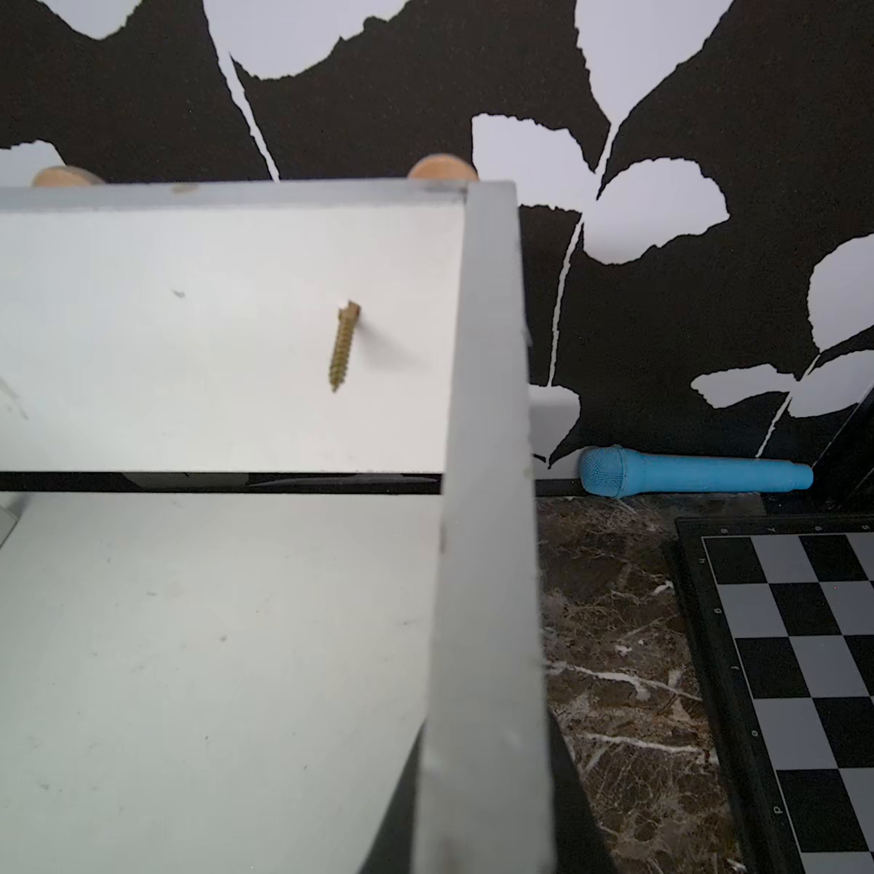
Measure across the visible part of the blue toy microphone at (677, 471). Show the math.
True size ~ 23.6 cm
Endpoints: (580, 471), (811, 471)
Apparent size = 811 - 580 = 231 px
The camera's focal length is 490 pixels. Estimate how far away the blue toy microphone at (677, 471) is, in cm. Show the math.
Depth = focal length * true size / apparent size = 490 * 23.6 / 231 = 50.1 cm
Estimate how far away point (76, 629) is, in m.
0.167
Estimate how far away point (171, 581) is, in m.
0.178
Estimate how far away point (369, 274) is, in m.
0.115
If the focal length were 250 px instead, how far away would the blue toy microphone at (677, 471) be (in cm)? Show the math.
Depth = focal length * true size / apparent size = 250 * 23.6 / 231 = 25.5 cm
